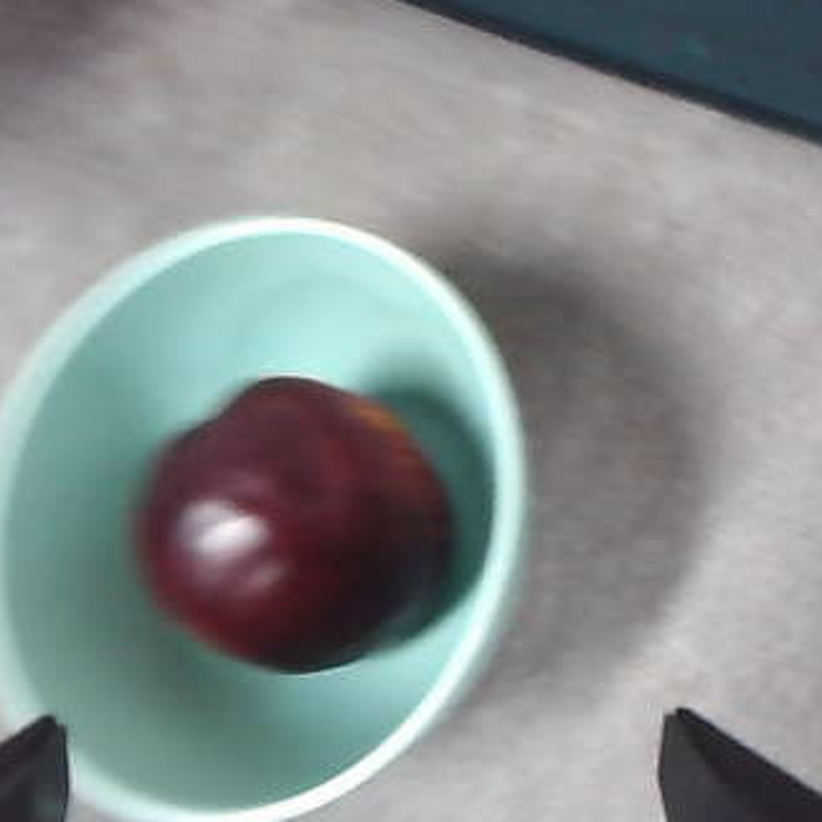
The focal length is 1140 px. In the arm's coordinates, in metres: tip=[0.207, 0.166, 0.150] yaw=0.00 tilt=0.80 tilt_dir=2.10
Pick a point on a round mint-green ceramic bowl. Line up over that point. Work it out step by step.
Round mint-green ceramic bowl: at (191, 739)
Going straight down, the gripper lands at: (645, 790)
Offset right in the picture ≈ -0.086 m
Offset up in the picture ≈ 0.009 m
Picture right, in the arm's axes = (cos(yaw), sin(yaw)) = (cos(0.00), sin(0.00)) = (1.000, 0.000)
Picture up, in the arm's axes = (-sin(yaw), cos(yaw)) = (0.000, 1.000)
Move = offset right × picture right + offset up × picture up = -0.086 × (1.000, 0.000) + 0.009 × (0.000, 1.000) = (-0.086, 0.009) m
Goal = tip + move = (0.207, 0.166) + (-0.086, 0.009) = (0.121, 0.175) m
Length of the move = √((-0.086)² + 0.009²) = 0.086 m
Already lined up (within 0.02 m)? 0.086 ≥ 0.02, so no
